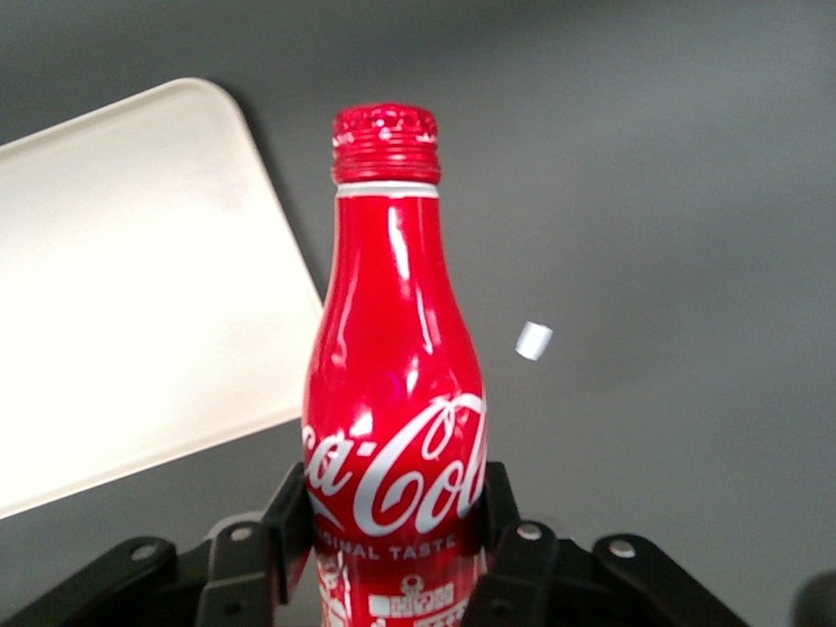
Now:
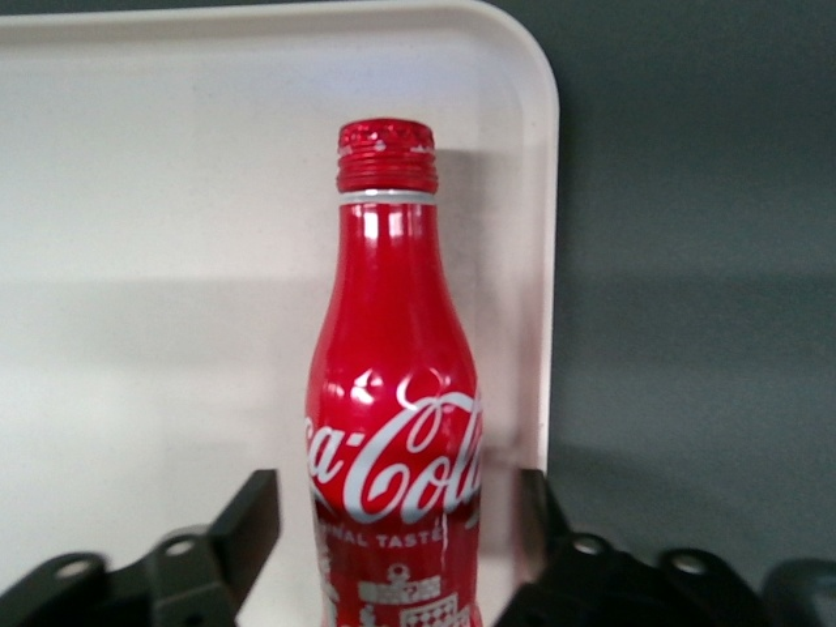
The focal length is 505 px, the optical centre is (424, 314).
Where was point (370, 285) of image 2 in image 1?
moved
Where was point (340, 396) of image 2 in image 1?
moved
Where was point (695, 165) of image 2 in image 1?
[307, 108]
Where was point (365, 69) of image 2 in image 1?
[146, 116]
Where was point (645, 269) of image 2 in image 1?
[307, 162]
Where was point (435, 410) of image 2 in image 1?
moved
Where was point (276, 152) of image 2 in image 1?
[123, 168]
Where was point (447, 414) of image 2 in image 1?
moved
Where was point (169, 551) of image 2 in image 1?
on the gripper
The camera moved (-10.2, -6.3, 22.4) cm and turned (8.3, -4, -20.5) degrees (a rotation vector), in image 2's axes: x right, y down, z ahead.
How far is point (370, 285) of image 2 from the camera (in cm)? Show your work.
Match in image 1: it moved, so can't triangulate
Estimated depth ≈ 12.8 cm
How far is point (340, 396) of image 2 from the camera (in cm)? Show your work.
Match in image 1: it moved, so can't triangulate
Estimated depth ≈ 12.7 cm
